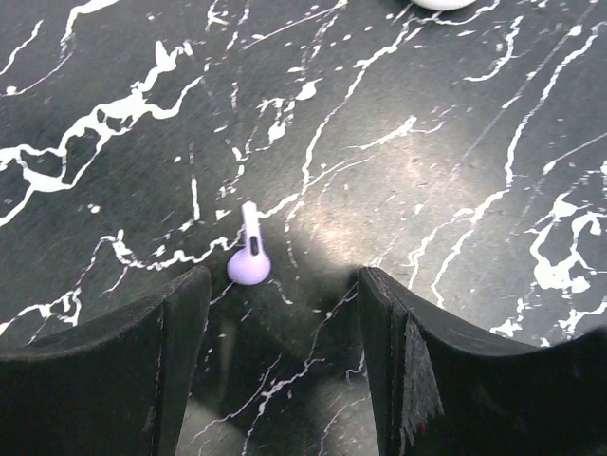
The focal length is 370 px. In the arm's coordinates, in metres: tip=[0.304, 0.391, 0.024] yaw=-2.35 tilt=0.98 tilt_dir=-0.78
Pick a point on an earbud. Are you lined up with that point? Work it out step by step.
Earbud: at (249, 266)
Going straight down, the gripper lands at: (284, 273)
Offset right in the picture: about -0.013 m
Offset up in the picture: about 0.003 m
Picture right, in the arm's axes = (cos(yaw), sin(yaw)) = (cos(-2.35), sin(-2.35)) = (-0.703, -0.711)
Picture up, in the arm's axes = (-sin(yaw), cos(yaw)) = (0.711, -0.703)
Move = offset right * picture right + offset up * picture up = -0.013 * (-0.703, -0.711) + 0.003 * (0.711, -0.703) = (0.011, 0.007) m
Target = tip + move = (0.304, 0.391) + (0.011, 0.007) = (0.315, 0.398) m
Distance to move = sqrt(0.011^2 + 0.007^2) = 0.013 m
Lined up (within 0.02 m)? 0.013 < 0.02, so yes
